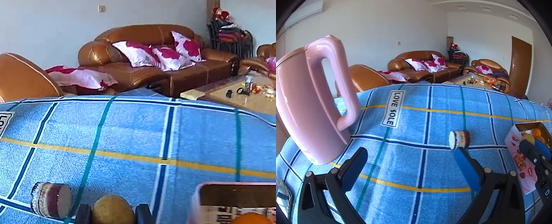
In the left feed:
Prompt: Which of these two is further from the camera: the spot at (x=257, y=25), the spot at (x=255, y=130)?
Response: spot at (x=257, y=25)

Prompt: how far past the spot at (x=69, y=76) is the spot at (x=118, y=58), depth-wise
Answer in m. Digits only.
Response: 0.92

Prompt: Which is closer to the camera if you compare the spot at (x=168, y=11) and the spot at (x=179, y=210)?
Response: spot at (x=179, y=210)

